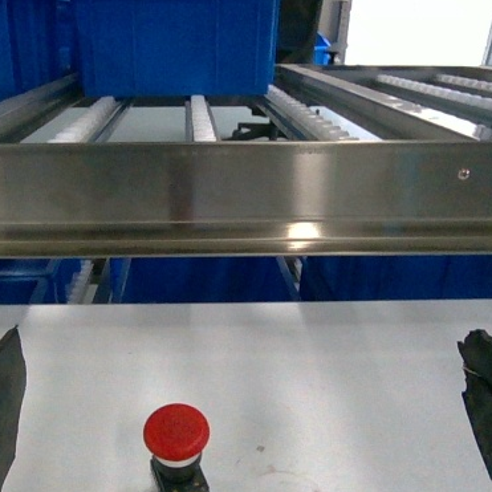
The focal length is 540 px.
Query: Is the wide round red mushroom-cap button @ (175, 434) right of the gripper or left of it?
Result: left
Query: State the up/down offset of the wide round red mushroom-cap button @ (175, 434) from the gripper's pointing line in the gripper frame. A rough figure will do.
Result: down 18 cm
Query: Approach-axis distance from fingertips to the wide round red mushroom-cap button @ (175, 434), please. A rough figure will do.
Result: 13 cm
